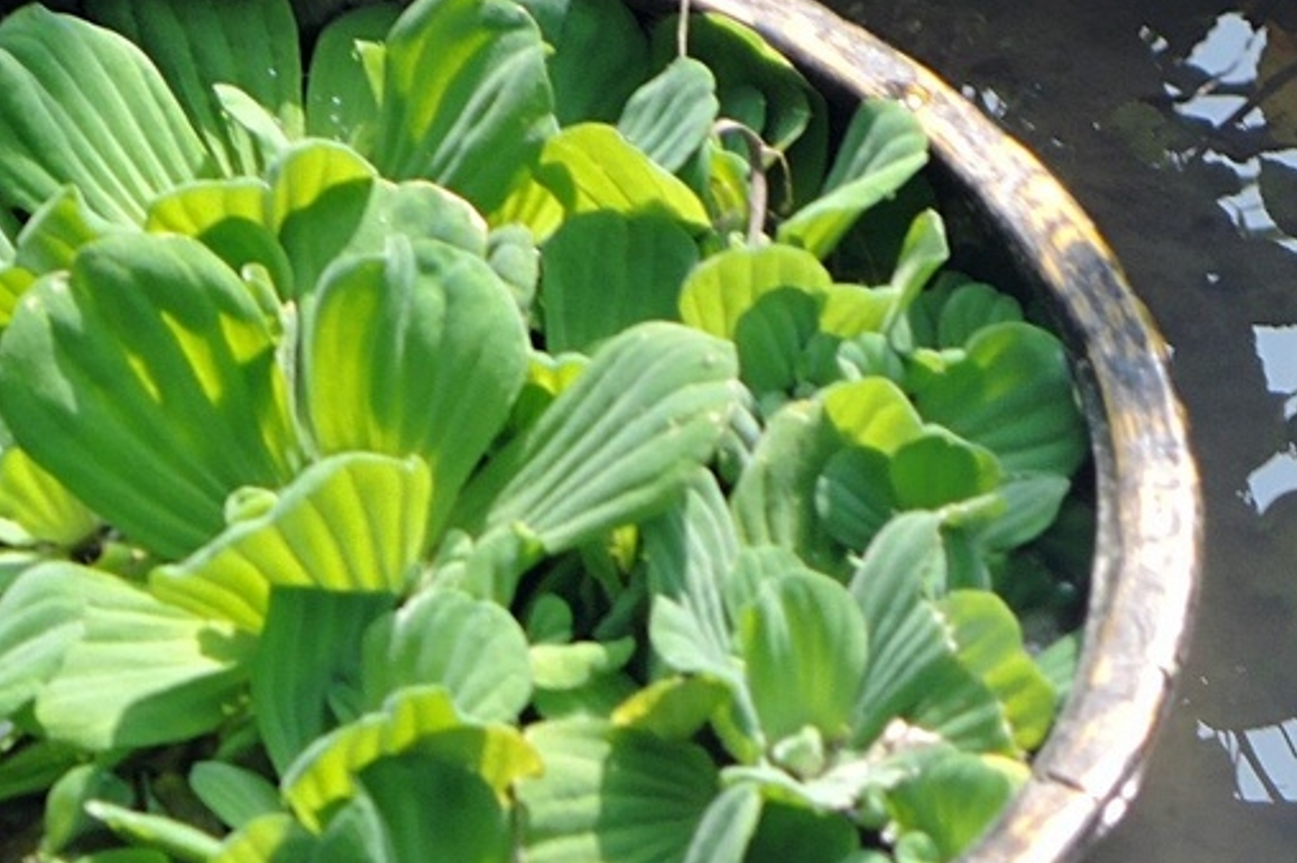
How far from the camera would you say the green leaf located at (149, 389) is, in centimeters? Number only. 112
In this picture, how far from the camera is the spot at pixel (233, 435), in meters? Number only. 1.13
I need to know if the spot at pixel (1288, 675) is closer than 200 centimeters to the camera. Yes
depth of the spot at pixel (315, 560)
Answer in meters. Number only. 1.08
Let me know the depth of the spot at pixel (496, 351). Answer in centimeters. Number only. 111
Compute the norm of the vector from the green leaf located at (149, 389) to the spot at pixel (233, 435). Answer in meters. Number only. 0.03
